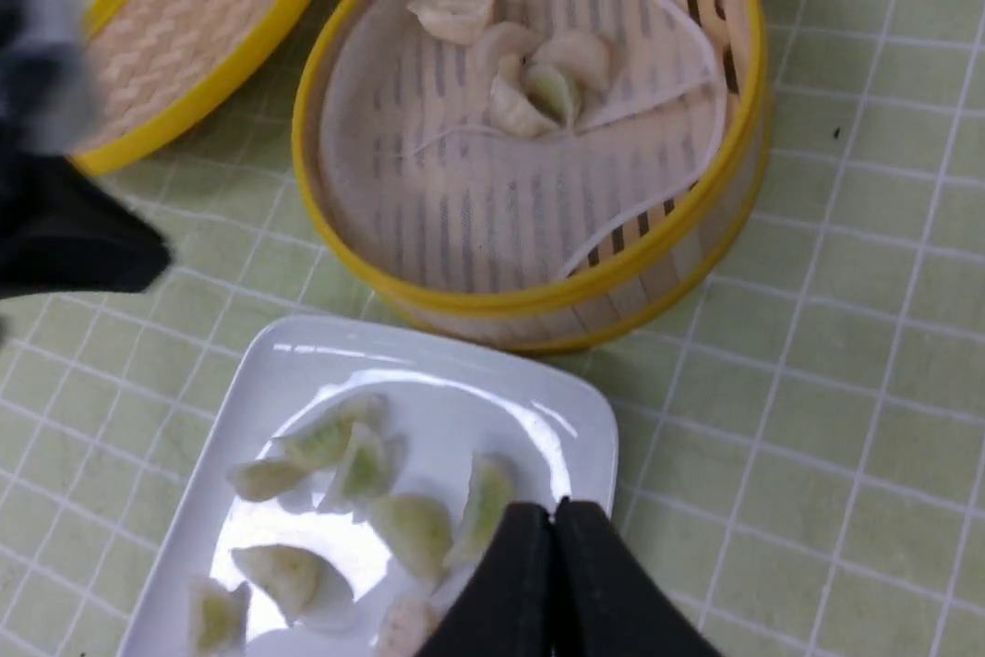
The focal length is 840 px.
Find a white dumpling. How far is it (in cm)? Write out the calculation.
Pixel: (409, 516)
Endpoints: (393, 495), (444, 566)
Span in pixels = √((444 - 393)² + (566 - 495)²) = 87 px
True span ≈ 4.5 cm
Depth = focal length × true span / span in pixels = 840 × 4.5 / 87 = 43.4 cm
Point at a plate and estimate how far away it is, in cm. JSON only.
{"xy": [474, 398], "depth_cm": 45.1}
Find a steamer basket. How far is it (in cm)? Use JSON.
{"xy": [557, 317], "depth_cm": 41.1}
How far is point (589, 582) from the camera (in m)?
0.090
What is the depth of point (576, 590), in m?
0.091
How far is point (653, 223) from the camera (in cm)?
40.0
